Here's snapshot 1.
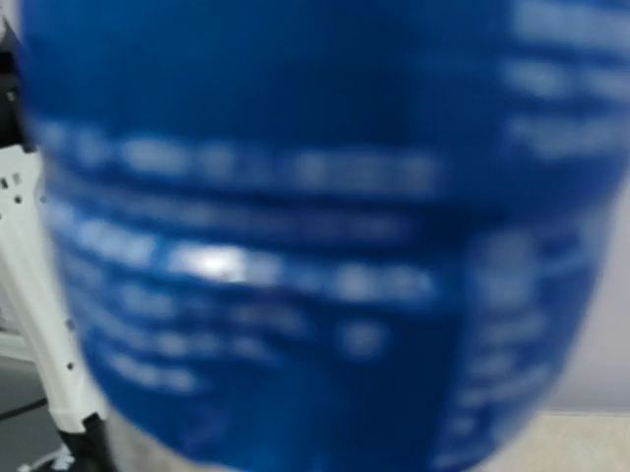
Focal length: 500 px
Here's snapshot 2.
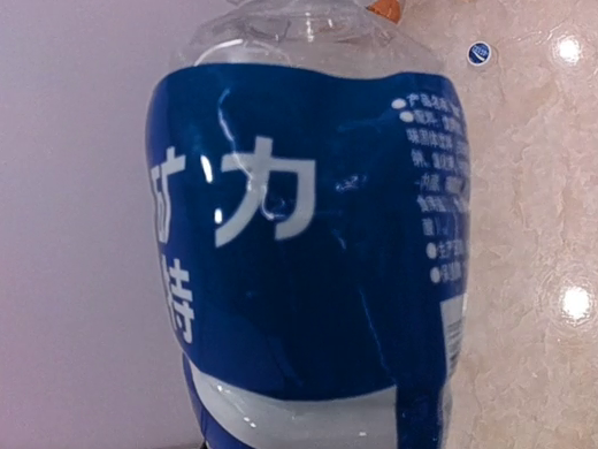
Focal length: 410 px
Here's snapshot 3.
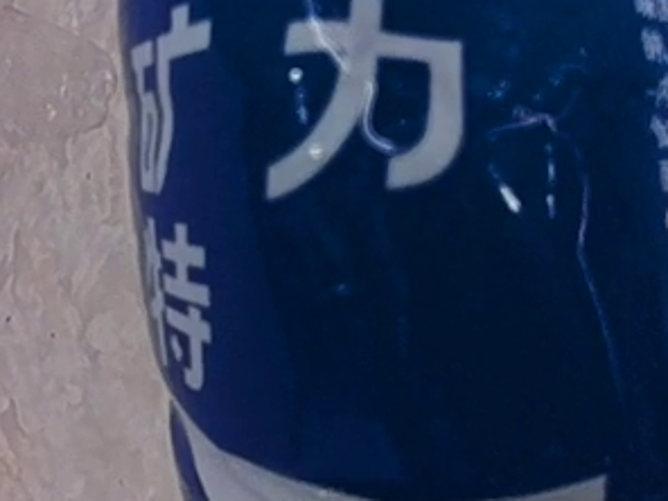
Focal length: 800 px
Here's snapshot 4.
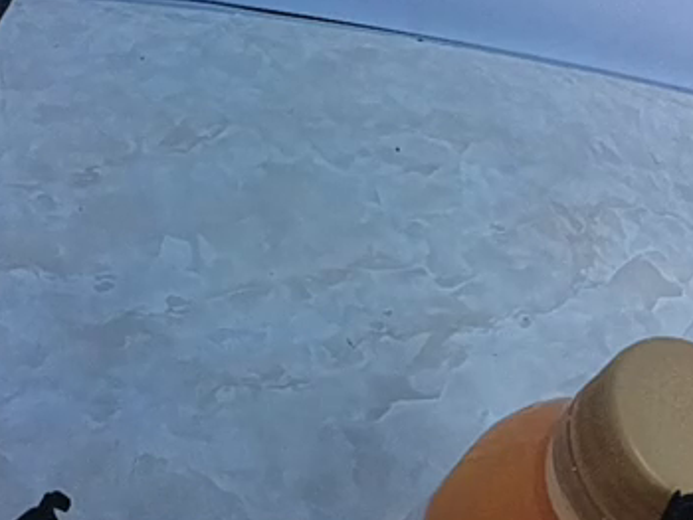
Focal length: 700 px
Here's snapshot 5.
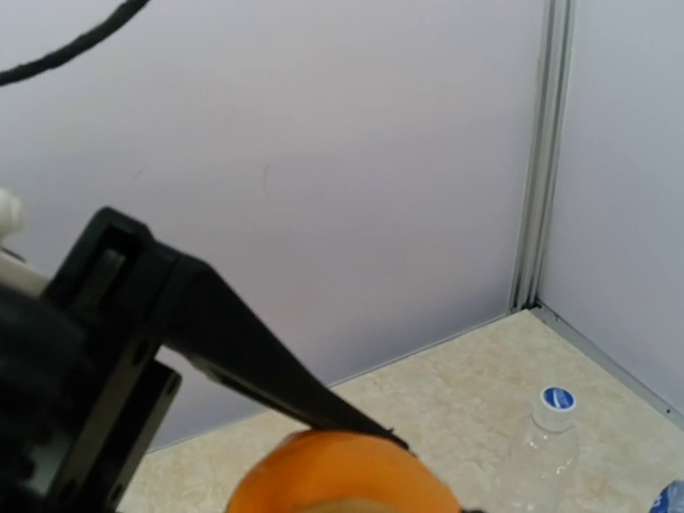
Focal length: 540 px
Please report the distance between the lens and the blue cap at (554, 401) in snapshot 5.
395mm

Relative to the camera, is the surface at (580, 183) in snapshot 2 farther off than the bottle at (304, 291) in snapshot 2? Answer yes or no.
yes

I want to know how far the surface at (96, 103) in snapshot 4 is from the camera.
311mm

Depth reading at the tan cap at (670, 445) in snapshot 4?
103mm

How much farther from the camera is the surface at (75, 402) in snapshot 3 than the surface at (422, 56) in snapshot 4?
99mm

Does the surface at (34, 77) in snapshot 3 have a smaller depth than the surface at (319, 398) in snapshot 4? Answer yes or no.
no

